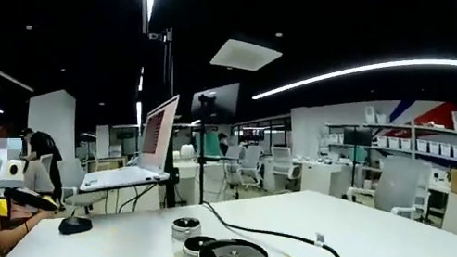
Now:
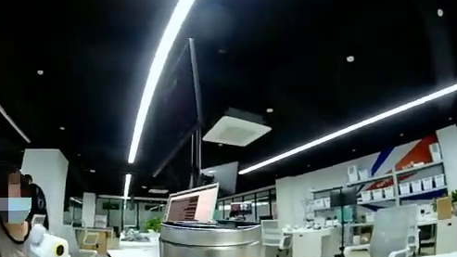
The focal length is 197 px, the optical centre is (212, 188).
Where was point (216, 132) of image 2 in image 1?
[223, 55]
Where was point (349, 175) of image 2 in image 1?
[367, 116]
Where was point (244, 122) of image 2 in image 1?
[252, 46]
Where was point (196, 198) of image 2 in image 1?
[162, 112]
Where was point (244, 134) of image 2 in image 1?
[254, 59]
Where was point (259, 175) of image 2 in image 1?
[272, 101]
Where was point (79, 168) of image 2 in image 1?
[87, 103]
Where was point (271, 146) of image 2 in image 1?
[284, 72]
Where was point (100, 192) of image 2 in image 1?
[113, 123]
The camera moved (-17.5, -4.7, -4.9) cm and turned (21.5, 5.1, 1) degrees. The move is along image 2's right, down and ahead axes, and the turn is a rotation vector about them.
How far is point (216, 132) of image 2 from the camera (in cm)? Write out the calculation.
Match in image 1: (223, 55)
Lens distortion: too large to triangulate
Depth ≈ 331.7 cm
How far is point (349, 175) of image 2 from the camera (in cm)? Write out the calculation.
Match in image 1: (367, 116)
Lens distortion: too large to triangulate
Depth ≈ 424.0 cm
